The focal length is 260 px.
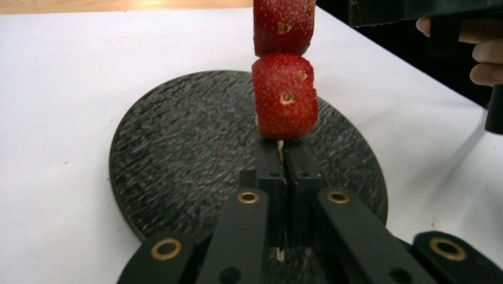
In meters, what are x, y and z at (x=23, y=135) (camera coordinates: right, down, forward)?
(-0.168, -0.005, 0.187)

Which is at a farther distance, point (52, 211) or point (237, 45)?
point (237, 45)

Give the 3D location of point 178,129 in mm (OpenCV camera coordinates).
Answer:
(-59, -10, 207)

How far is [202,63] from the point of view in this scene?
1.000 feet

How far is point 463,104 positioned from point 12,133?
53.4 centimetres

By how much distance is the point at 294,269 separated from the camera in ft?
0.48

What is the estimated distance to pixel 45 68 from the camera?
0.790ft

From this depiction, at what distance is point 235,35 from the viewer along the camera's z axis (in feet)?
1.24

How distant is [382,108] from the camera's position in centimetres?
32.9

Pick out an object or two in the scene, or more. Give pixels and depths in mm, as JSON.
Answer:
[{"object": "plate", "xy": [178, 147], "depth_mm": 196}, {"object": "lowest strawberry", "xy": [285, 98], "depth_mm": 91}, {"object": "thin wooden skewer", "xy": [280, 143], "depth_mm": 101}]

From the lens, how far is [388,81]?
38.8cm

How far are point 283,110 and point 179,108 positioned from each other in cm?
15.0

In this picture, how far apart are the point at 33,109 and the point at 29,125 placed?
0.02 meters

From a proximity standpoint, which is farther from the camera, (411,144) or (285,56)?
(411,144)

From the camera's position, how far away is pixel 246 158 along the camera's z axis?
20.8 cm

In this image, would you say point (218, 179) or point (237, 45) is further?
point (237, 45)

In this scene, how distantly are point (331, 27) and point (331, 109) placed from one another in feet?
1.00

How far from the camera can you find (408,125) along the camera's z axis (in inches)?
12.31
